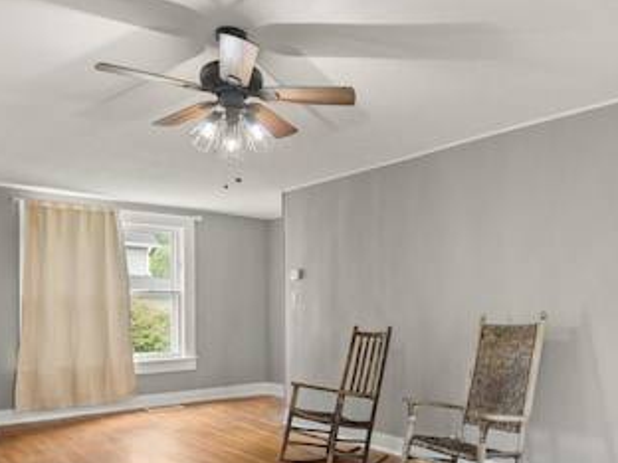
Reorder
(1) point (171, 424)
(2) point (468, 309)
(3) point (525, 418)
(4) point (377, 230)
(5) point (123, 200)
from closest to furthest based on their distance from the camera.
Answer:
(3) point (525, 418)
(2) point (468, 309)
(4) point (377, 230)
(1) point (171, 424)
(5) point (123, 200)

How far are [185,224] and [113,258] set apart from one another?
101 centimetres

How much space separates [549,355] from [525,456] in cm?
67

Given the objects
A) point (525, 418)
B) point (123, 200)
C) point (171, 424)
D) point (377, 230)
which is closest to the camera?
point (525, 418)

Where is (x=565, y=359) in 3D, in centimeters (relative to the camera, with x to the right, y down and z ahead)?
(154, 76, 316)

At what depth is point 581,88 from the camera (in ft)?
9.76

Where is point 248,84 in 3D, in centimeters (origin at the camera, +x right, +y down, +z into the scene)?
(-23, -59, 244)

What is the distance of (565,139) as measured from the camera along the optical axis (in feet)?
11.0

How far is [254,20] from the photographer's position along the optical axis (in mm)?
2406

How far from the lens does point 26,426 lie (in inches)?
218

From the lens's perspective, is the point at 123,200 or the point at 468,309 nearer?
the point at 468,309

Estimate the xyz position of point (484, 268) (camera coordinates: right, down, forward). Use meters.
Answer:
(1.21, 0.26, 3.72)

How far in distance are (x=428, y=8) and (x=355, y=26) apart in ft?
1.04

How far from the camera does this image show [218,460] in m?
4.17

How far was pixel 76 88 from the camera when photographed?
10.6ft

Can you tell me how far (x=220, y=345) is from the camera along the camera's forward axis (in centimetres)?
708

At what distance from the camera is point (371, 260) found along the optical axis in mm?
4681

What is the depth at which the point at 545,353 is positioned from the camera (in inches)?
129

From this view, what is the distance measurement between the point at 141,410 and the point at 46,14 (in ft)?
15.6

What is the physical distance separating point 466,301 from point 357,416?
5.07 ft

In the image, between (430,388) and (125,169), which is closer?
(430,388)

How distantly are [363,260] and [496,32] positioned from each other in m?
2.61

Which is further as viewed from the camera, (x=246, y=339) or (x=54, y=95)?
(x=246, y=339)
